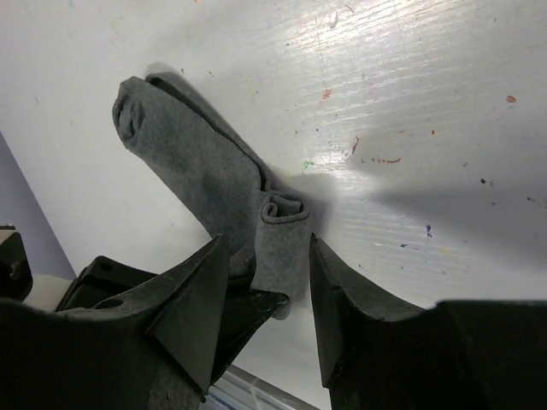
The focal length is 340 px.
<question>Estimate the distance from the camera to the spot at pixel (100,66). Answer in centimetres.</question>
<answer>approx. 26.7 centimeters</answer>
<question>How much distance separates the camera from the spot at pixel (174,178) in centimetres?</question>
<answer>approx. 22.5 centimeters</answer>
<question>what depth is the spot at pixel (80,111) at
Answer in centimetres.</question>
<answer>approx. 32.4 centimeters</answer>
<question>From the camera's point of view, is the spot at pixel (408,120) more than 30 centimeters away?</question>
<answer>no</answer>
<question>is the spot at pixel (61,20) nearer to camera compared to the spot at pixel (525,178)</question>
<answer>no</answer>
